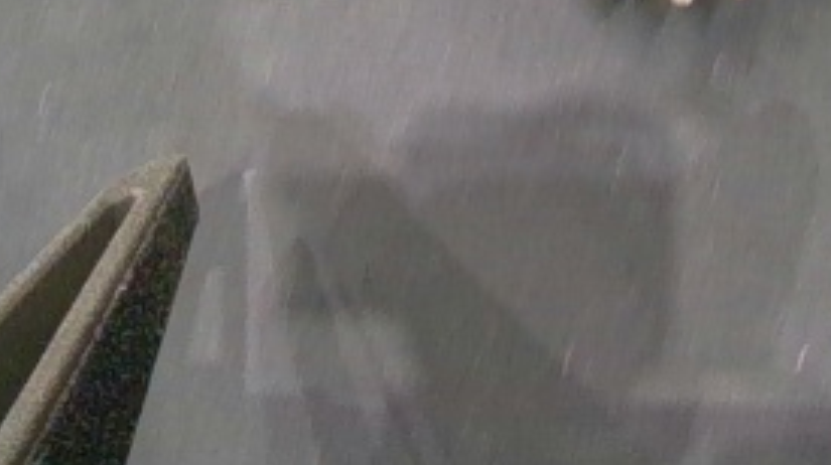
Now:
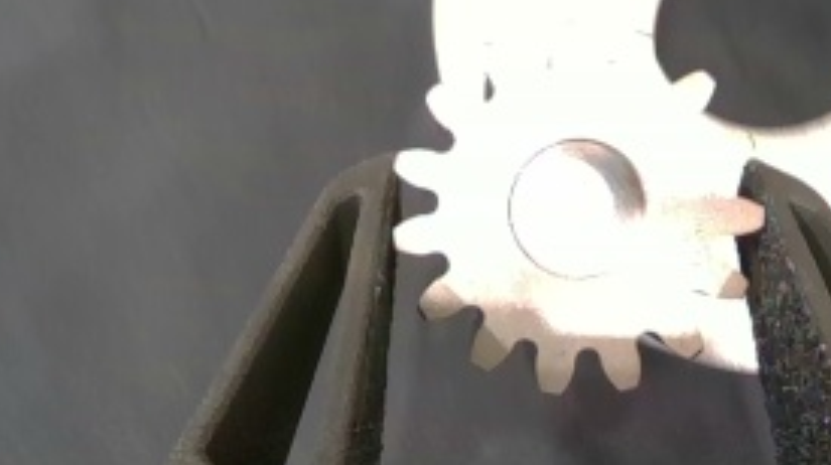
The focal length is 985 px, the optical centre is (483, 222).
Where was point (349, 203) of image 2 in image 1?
on the gripper
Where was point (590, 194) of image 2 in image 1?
out of view
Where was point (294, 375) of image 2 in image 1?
on the gripper
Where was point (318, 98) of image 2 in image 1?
out of view
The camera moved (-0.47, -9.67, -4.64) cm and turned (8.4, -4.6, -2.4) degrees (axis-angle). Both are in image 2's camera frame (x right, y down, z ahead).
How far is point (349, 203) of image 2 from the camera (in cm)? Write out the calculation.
Same point in image 1: it moves with the camera, so can't triangulate
Depth by eye ≈ 10.9 cm
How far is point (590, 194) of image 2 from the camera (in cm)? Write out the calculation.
Same point in image 1: out of view, so can't triangulate
Depth by eye ≈ 11.5 cm
